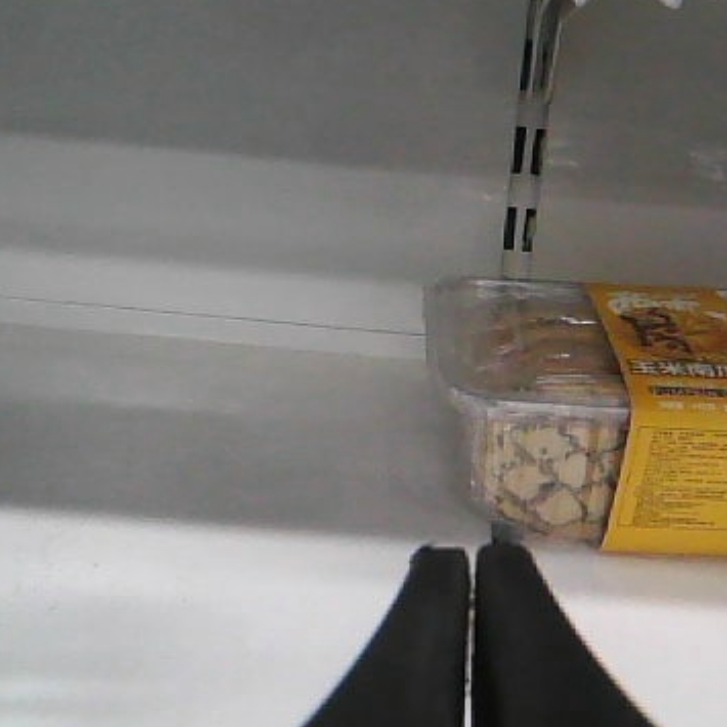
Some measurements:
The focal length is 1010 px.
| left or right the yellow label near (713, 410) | right |
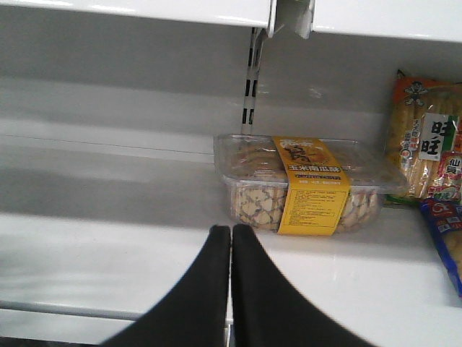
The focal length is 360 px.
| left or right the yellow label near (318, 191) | right |
